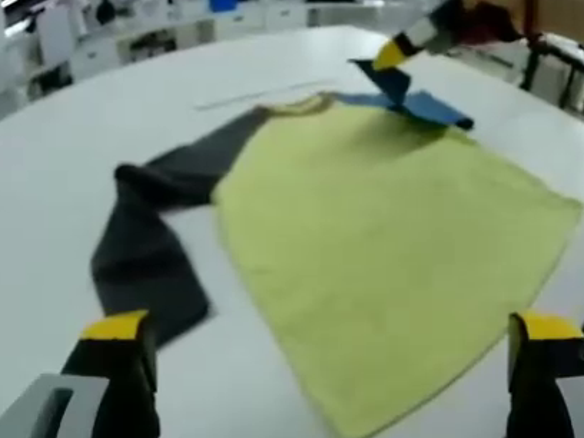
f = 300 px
The spot at <186, 189> and the spot at <225, 256>: which one is nearer to the camera?
The spot at <225, 256>.
Is the spot at <206, 151> at less than 70 centimetres from the camera?
Yep.
The spot at <464, 274> from the spot at <425, 37>, distance? Roughly is fine. Write numbers in words.
Twenty-two centimetres.
Is the gap between the camera and the spot at <464, 274> smaller than 10 centimetres?
Nope.
what's the real distance the spot at <225, 256> to the spot at <505, 213>
Roughly is fine. Write numbers in words.
Twenty-eight centimetres.
How far from the camera would you say the spot at <505, 213> is? Roughly is fine. Write numbers in words.
Twenty-six centimetres.
